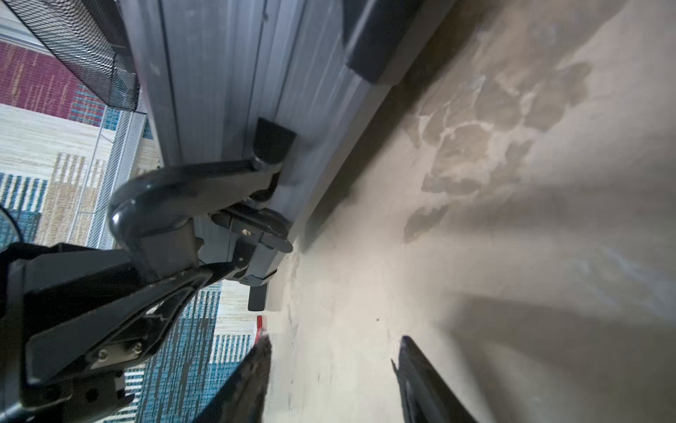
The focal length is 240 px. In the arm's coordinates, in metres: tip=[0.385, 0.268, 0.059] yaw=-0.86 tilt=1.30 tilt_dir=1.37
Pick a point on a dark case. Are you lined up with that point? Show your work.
Dark case: at (227, 73)
Spot straight below the gripper: (426, 342)
Error right in the image ≈ 0.017 m (measured parallel to the ground, though from here the point appears left of the landing spot)
Error up in the image ≈ 0.095 m
Image right, in the arm's axes = (cos(yaw), sin(yaw)) = (cos(-0.86), sin(-0.86)) = (0.652, -0.758)
Image up, in the arm's axes = (-sin(yaw), cos(yaw)) = (0.758, 0.652)
Move = error right × image right + error up × image up = 0.017 × (0.652, -0.758) + 0.095 × (0.758, 0.652) = (0.083, 0.049) m
Target = tip + move = (0.385, 0.268) + (0.083, 0.049) = (0.468, 0.317) m
Distance to move = √(0.083² + 0.049²) = 0.096 m
Lined up (within 0.02 m)? 0.096 ≥ 0.02, so no
